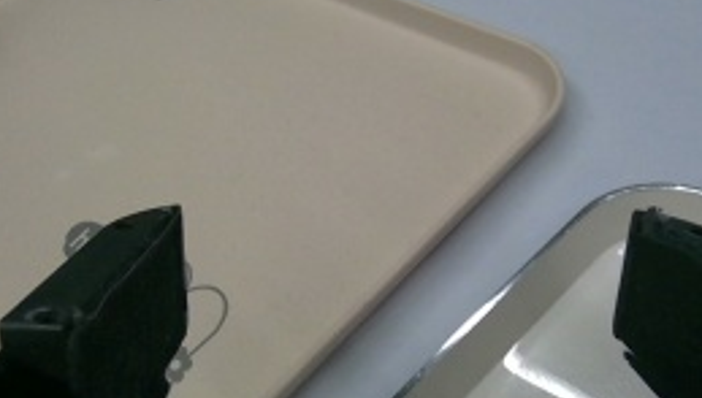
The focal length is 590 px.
Of the surface at <277, 166> and the surface at <562, 342>, which sits deeper in the scene?
a) the surface at <277, 166>
b) the surface at <562, 342>
a
Which is closest to the camera between the beige tray at <177, 101> and the surface at <570, 209>?
a) the surface at <570, 209>
b) the beige tray at <177, 101>
a
What's the z-distance of the surface at <429, 285> from the camera?
a) 422 mm
b) 200 mm
c) 94 mm
b
Give the depth of the surface at <361, 85> relative to the camera.
a) 432 mm
b) 268 mm
b
Please estimate how far the beige tray at <177, 101> lies from the surface at <239, 353>.
a) 1337 mm
b) 639 mm
c) 305 mm
d) 146 mm
d
Depth estimate for the surface at <239, 353>, please.
a) 425 mm
b) 286 mm
c) 193 mm
d) 631 mm
c
